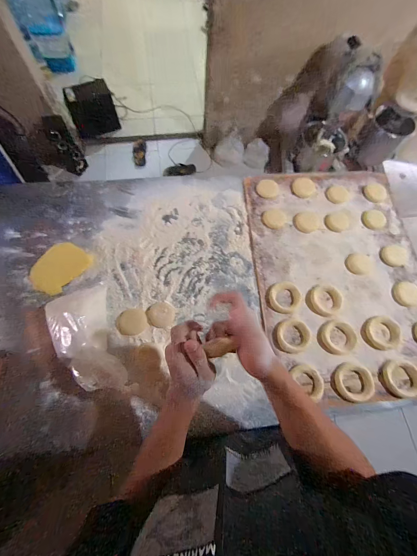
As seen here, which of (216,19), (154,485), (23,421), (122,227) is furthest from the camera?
(216,19)

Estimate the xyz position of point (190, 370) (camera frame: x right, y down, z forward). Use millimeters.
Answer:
(-25, 125, 325)

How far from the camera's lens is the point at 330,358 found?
1.722 feet

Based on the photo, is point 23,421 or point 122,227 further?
point 122,227

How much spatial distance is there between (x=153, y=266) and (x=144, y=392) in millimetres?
280

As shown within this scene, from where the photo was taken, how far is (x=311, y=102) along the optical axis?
151.9 centimetres

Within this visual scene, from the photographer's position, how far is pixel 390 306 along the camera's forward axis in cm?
57.5

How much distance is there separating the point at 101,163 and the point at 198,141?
75.7 cm

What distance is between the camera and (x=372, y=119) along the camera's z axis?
1.450 meters

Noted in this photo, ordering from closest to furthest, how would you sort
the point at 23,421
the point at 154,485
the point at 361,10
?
the point at 154,485 < the point at 23,421 < the point at 361,10

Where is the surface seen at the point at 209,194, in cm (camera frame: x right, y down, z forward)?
(0.3, -23.1, 66.1)

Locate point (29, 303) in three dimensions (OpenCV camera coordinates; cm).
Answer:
(-40.0, 5.6, 53.4)

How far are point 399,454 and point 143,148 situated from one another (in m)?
2.087

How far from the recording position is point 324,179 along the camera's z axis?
2.263ft

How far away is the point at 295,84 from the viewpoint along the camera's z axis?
1507mm

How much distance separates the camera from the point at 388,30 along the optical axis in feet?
4.485

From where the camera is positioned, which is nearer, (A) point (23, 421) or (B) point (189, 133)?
(A) point (23, 421)

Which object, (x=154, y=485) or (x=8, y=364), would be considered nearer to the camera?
(x=154, y=485)

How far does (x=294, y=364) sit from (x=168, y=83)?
8.087ft

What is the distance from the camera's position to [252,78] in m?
1.466

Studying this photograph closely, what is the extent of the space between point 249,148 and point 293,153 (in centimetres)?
34.0

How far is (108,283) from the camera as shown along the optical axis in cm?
56.2

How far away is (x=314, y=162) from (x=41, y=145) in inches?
65.23
